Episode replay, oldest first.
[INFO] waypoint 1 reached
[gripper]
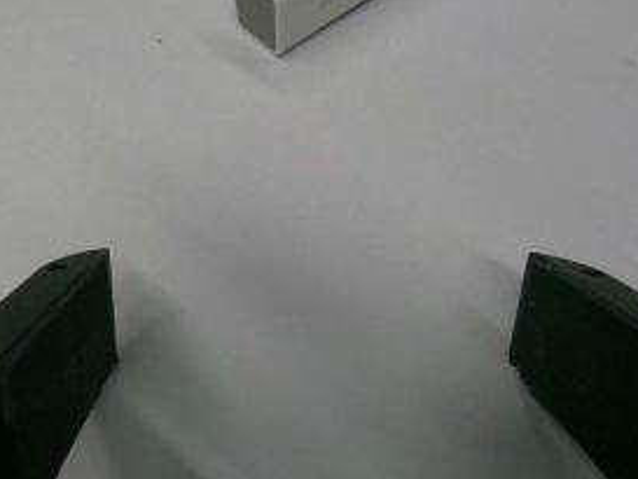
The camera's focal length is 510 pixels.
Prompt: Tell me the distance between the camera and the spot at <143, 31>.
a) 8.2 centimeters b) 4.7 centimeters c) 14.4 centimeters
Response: c) 14.4 centimeters

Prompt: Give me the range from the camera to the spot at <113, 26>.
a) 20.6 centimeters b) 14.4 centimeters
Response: b) 14.4 centimeters

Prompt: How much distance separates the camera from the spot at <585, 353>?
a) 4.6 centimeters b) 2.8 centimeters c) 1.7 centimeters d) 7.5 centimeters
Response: d) 7.5 centimeters

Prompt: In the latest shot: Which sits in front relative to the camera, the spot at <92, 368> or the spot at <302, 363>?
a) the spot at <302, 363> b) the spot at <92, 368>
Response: b) the spot at <92, 368>

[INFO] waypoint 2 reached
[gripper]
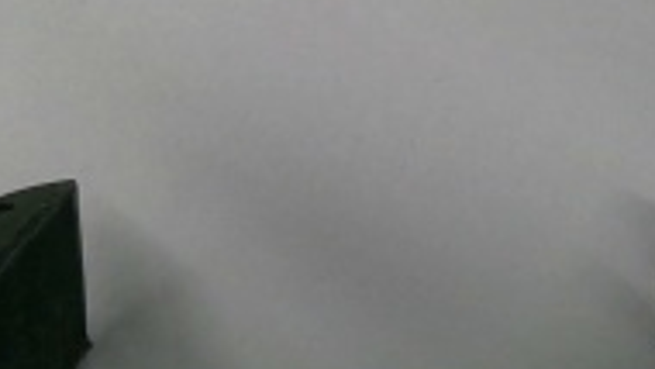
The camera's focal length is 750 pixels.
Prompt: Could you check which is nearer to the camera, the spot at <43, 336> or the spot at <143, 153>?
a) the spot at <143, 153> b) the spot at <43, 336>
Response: b) the spot at <43, 336>

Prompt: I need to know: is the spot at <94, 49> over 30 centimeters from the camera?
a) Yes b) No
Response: b) No

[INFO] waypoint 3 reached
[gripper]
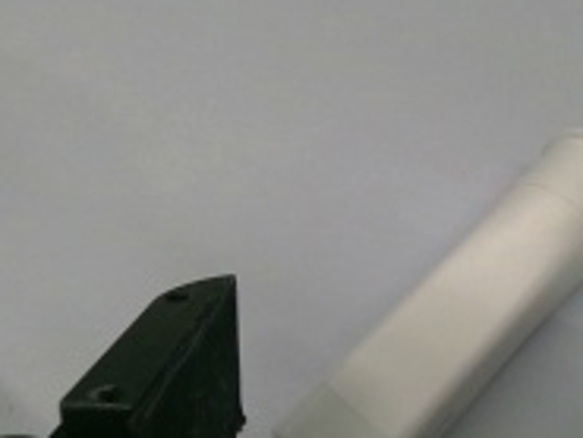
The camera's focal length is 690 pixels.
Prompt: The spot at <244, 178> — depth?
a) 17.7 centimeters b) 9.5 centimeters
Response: a) 17.7 centimeters

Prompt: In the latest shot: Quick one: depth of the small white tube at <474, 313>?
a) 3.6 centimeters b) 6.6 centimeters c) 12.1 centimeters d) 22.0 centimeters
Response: c) 12.1 centimeters

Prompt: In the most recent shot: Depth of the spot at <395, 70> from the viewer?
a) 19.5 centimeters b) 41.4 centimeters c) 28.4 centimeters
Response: a) 19.5 centimeters

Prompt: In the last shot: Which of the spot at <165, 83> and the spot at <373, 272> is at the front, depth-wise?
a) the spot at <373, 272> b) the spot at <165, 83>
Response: a) the spot at <373, 272>

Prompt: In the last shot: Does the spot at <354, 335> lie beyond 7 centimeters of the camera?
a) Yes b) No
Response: a) Yes

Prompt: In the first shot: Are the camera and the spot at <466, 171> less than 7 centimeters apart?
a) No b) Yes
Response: a) No

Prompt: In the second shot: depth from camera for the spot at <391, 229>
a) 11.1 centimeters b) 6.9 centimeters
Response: a) 11.1 centimeters

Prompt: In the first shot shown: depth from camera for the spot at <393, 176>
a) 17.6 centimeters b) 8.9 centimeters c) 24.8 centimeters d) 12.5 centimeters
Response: d) 12.5 centimeters

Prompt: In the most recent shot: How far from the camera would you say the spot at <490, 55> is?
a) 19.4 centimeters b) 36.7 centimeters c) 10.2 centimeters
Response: a) 19.4 centimeters

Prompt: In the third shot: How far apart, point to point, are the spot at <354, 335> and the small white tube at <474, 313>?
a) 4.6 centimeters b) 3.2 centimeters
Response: b) 3.2 centimeters

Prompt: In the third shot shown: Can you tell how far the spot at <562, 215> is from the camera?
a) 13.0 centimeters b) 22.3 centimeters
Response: a) 13.0 centimeters

